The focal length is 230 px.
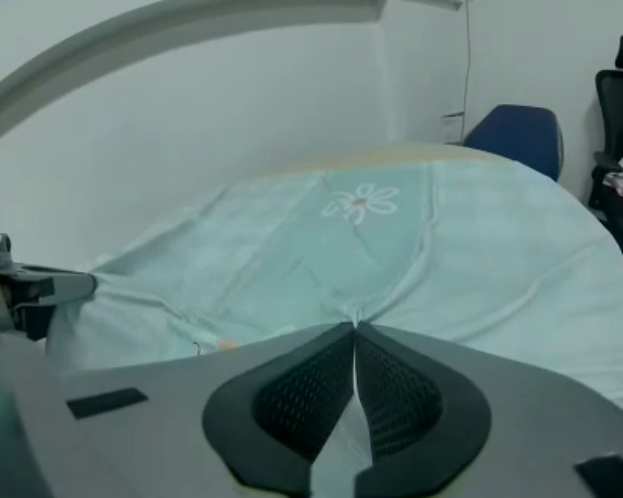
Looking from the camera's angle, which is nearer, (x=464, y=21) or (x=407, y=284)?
(x=407, y=284)

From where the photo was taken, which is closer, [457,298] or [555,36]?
[457,298]

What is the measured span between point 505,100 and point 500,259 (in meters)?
1.470

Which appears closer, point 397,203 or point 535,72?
point 397,203

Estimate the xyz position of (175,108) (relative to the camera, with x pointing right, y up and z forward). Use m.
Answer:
(-0.589, 0.545, 0.827)

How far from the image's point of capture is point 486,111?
1047 millimetres

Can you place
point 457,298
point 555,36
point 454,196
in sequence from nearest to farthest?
point 457,298 → point 454,196 → point 555,36

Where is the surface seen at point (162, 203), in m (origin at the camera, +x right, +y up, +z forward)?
(-0.673, 0.181, 0.996)

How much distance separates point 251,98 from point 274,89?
0.378ft

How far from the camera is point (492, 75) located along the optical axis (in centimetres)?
89.2

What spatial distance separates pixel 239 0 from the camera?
2.172 ft

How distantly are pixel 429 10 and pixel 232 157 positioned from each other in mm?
1377

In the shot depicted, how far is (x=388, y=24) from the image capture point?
2.712 ft

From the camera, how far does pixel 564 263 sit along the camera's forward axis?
0.168 metres

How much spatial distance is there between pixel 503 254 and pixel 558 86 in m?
1.432

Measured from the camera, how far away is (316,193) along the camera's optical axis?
500 millimetres

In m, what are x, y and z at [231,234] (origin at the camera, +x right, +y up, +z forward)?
(-0.157, 0.026, 0.463)

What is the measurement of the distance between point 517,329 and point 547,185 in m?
0.317

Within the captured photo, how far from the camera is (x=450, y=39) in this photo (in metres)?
0.907

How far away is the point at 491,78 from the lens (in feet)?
2.987

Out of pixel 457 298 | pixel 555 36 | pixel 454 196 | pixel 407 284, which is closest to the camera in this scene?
pixel 457 298

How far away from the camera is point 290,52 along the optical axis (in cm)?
85.0

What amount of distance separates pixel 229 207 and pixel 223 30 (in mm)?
811
